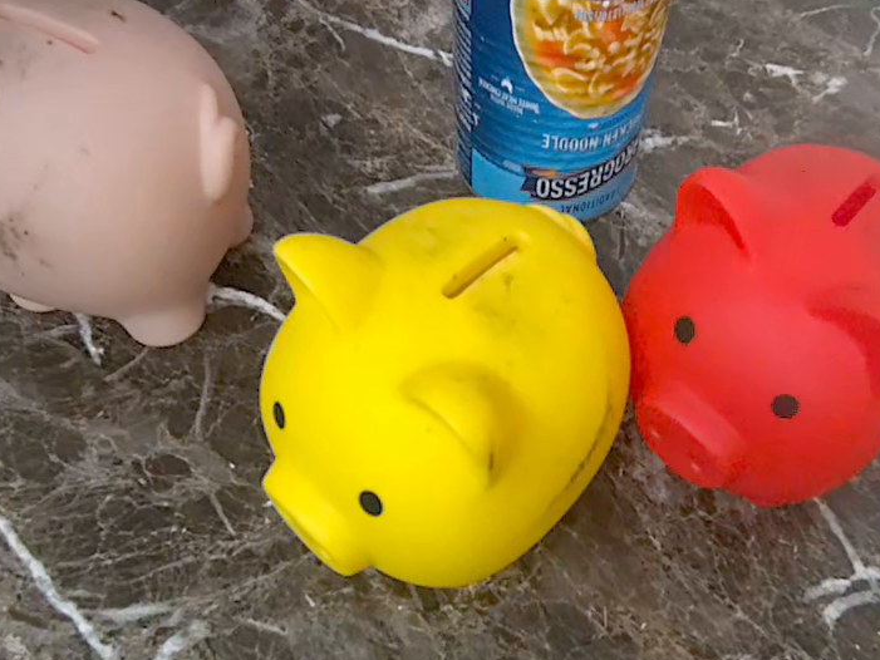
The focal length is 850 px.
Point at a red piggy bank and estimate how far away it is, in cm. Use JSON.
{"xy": [791, 295], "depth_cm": 24.1}
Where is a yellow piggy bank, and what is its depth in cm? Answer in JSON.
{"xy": [448, 358], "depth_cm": 21.7}
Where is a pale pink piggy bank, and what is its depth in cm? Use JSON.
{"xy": [47, 113], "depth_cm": 25.0}
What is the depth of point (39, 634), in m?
0.268
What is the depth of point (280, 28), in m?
0.417
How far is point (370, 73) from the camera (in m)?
0.408
